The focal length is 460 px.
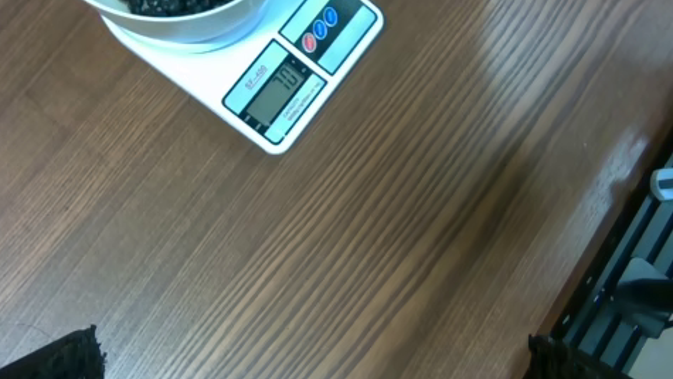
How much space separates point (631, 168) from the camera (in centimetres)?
40.6

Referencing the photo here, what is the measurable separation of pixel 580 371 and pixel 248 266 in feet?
0.967

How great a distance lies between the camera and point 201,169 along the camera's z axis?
1.185ft

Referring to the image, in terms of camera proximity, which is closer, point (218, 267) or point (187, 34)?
point (187, 34)

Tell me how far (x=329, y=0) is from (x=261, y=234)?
0.642 feet

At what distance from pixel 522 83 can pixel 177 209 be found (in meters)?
0.310

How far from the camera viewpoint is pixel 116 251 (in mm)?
344

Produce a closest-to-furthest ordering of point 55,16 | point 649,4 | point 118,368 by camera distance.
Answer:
1. point 118,368
2. point 55,16
3. point 649,4

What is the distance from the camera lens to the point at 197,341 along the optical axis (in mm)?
341

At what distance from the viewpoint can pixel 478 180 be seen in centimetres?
38.7

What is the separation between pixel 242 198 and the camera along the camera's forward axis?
361mm

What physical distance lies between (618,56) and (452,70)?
6.25 inches

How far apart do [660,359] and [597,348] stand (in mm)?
66

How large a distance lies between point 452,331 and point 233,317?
173mm

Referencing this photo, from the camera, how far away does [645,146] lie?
1.349 feet

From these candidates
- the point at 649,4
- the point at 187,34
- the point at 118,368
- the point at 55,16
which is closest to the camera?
the point at 187,34

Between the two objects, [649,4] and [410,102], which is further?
[649,4]

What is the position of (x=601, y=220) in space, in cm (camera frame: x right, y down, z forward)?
(22.6, 2.7, 39.5)

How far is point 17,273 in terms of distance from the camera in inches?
13.12

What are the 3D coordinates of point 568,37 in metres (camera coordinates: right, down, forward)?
(0.209, -0.137, 0.419)

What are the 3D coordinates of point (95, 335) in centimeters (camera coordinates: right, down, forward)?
(-17.8, 10.8, 33.3)

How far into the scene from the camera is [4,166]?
344 millimetres

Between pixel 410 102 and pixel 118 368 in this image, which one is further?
pixel 410 102
